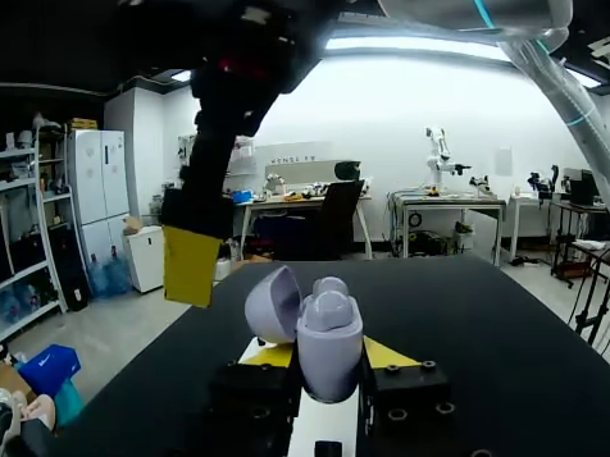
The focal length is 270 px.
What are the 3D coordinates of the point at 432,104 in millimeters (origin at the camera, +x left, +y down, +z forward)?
(-1444, -1474, 2664)

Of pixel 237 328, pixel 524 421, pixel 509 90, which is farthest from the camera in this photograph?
pixel 509 90

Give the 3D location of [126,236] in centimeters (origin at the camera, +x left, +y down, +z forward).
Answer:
(181.5, 5.9, 230.4)

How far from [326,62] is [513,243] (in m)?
3.082

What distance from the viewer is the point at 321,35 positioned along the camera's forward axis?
0.091m

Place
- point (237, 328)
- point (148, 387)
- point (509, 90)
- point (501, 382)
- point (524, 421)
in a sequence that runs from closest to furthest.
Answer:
1. point (524, 421)
2. point (501, 382)
3. point (148, 387)
4. point (237, 328)
5. point (509, 90)

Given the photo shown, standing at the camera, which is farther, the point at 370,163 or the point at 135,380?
the point at 370,163

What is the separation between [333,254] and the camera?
2.252 meters

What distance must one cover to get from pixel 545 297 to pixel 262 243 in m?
2.781

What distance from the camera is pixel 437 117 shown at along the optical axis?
2671 mm

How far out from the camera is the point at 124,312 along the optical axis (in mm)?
2017

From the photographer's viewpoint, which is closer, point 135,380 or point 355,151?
point 135,380

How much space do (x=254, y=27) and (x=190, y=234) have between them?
3.09 inches

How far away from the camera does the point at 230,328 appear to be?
0.426 m

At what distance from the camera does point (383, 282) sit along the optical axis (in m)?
0.559

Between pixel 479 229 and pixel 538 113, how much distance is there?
1.871 metres

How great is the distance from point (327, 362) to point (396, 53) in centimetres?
355.7

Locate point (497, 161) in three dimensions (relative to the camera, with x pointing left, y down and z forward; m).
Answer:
(-2.024, -0.740, 2.284)

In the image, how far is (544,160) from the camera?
236.3 cm

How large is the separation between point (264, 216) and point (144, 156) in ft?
6.634

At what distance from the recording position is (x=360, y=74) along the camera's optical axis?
2824 millimetres

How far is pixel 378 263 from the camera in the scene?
678 millimetres

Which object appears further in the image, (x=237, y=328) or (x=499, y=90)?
(x=499, y=90)
